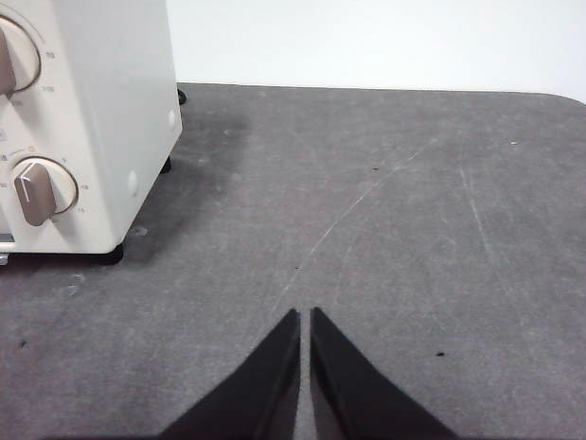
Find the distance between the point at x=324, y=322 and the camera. Looks like 0.108m.
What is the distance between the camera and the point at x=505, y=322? 0.280m.
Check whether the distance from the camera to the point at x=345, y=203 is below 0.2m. No.
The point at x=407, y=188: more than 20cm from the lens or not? Yes.
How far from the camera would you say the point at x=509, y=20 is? I'd say 0.624m.
